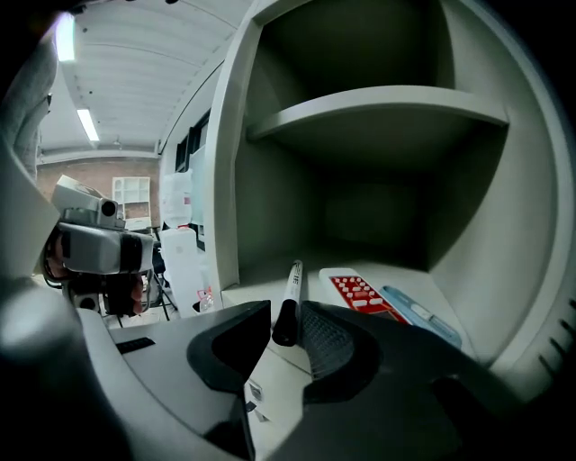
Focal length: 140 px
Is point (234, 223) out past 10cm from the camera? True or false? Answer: true
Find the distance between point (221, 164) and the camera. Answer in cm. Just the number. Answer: 13.0
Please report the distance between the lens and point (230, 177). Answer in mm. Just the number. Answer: 142
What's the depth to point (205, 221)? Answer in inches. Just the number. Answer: 5.7
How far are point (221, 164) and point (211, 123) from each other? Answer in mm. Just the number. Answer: 55
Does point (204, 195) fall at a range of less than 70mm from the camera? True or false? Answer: false
